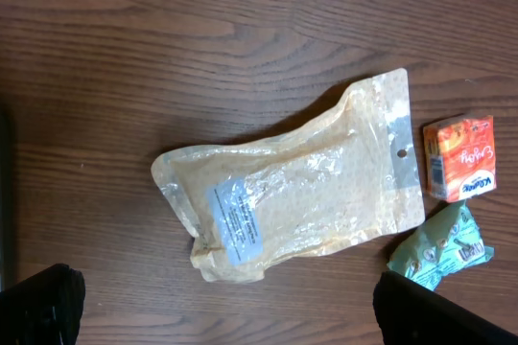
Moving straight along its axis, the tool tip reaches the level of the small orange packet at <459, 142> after 19.4 centimeters.
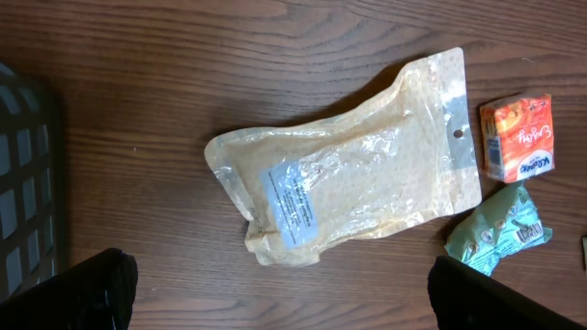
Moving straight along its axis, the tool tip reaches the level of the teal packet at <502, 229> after 16.5 centimeters.
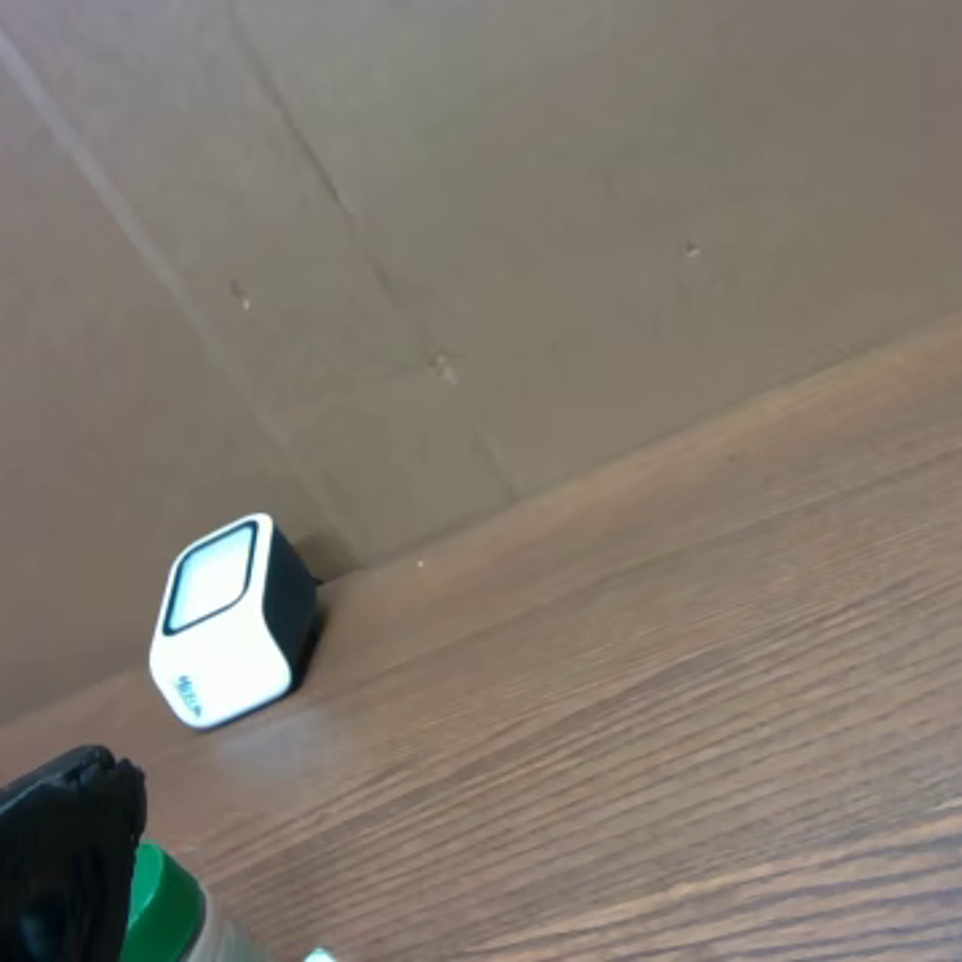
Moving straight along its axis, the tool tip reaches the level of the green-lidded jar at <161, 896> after 14.0 centimeters.
